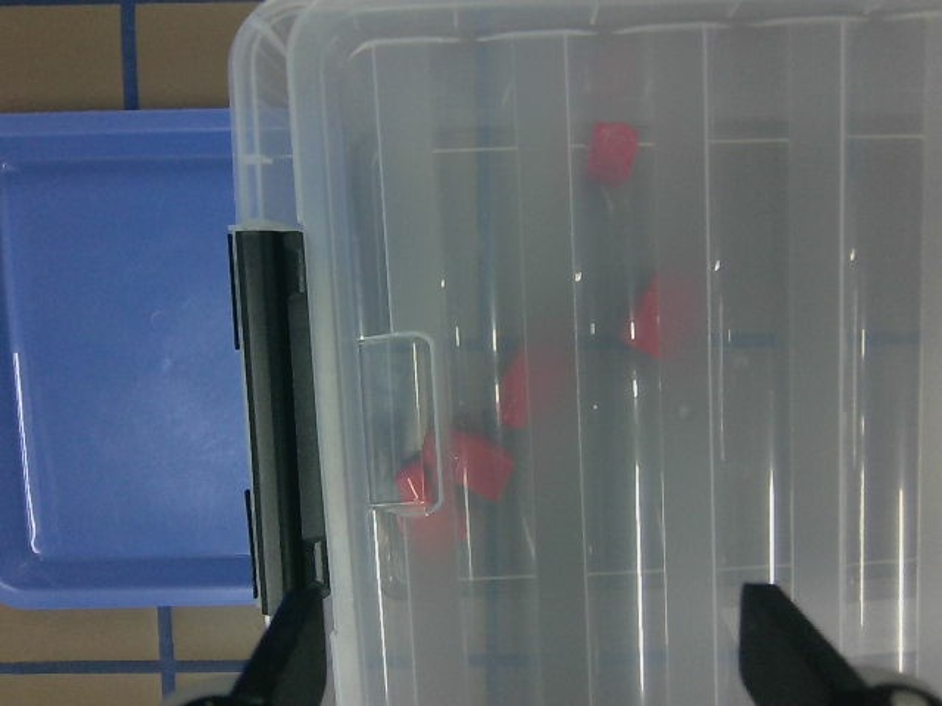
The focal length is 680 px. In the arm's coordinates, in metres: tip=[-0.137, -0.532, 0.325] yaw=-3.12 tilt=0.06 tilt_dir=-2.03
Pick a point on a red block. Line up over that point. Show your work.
Red block: pixel (613, 150)
Where the gripper would land: (484, 407)
Offset right in the image ≈ 0.056 m
Offset up in the image ≈ 0.140 m
Image right, in the arm's axes = (cos(yaw), sin(yaw)) = (cos(-3.12), sin(-3.12)) = (-1.000, -0.022)
Image up, in the arm's axes = (-sin(yaw), cos(yaw)) = (0.022, -1.000)
Move = offset right · image right + offset up · image up = 0.056 · (-1.000, -0.022) + 0.140 · (0.022, -1.000) = (-0.053, -0.141) m
New position = tip + move = (-0.137, -0.532) + (-0.053, -0.141) = (-0.190, -0.673) m
Distance to move = √((-0.053)² + (-0.141)²) = 0.151 m
Lined up to begin with (within 0.02 m)? 0.151 ≥ 0.02, so no
